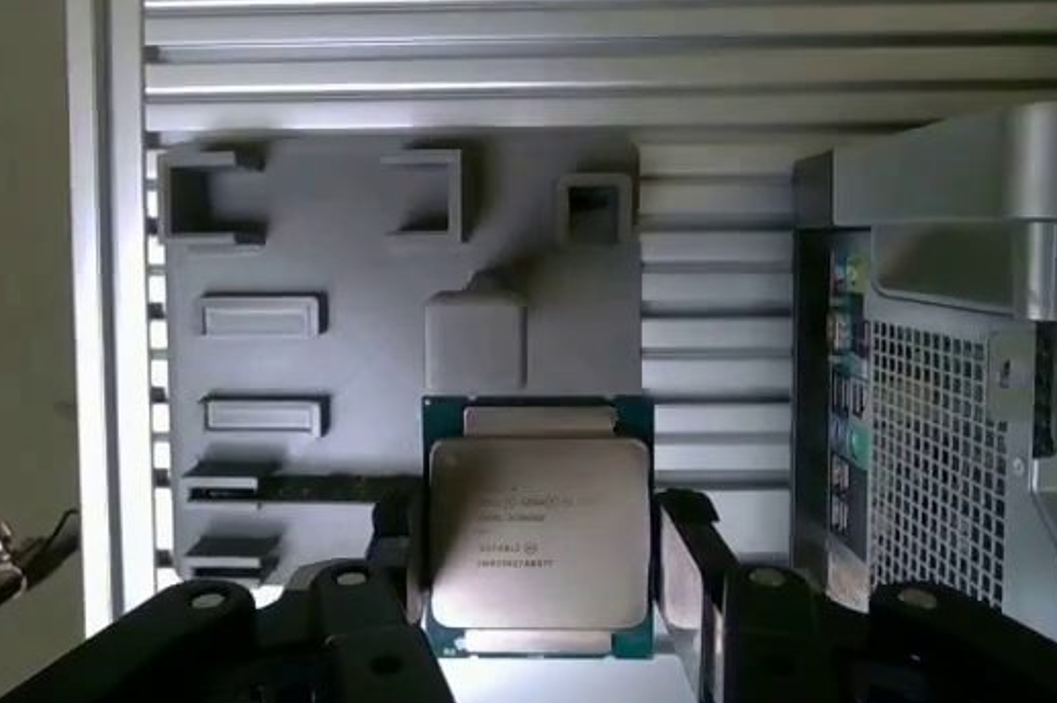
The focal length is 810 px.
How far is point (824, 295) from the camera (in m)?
0.341
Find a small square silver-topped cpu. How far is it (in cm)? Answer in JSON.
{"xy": [540, 520], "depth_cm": 13.8}
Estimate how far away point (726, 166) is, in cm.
36.0
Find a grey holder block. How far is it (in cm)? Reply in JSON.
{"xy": [195, 221], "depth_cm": 35.0}
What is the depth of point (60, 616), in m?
1.272
